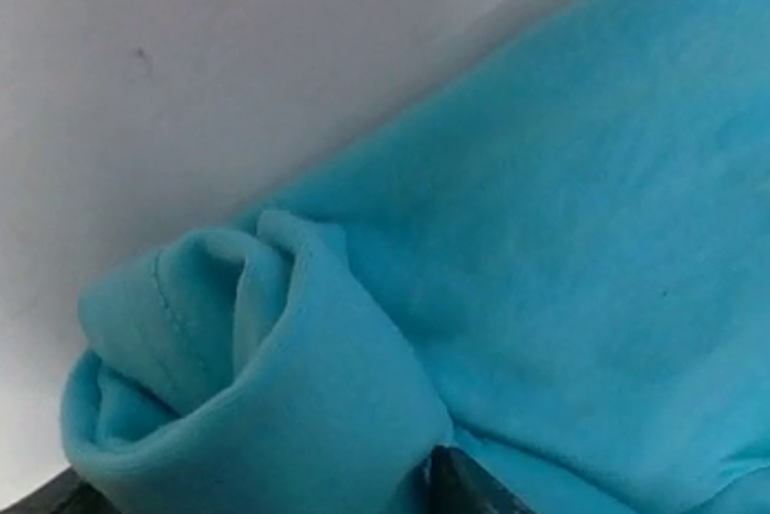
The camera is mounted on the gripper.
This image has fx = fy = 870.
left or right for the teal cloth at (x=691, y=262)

Right.

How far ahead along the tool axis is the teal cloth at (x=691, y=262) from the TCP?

25 millimeters.

